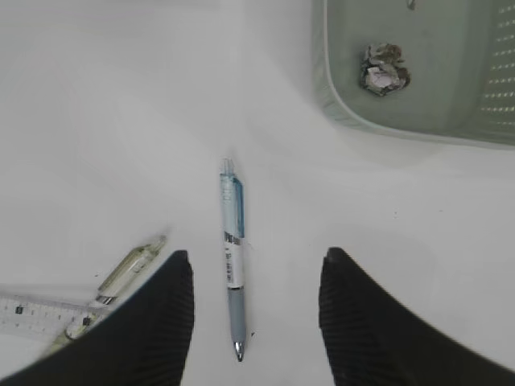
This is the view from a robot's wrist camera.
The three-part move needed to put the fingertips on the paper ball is 91 mm right, 28 mm up and 174 mm forward.
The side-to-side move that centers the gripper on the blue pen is 15 mm left.
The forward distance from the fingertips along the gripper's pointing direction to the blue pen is 139 mm.
